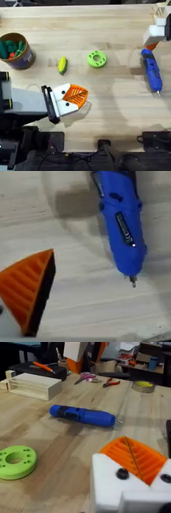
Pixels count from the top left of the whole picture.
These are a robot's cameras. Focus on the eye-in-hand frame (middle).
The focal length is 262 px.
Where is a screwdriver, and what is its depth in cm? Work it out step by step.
Pixel: (116, 202)
Opposite edges: (99, 205), (139, 198)
Apparent span = sqrt((139 - 99)**2 + (205 - 198)**2) = 41 px
Actual span ~ 5.0 cm
Depth = focal length * actual span / apparent span = 262 * 5.0 / 41 = 32.0 cm
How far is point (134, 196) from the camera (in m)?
0.324
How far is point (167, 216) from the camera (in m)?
0.372
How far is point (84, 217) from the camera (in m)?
0.363
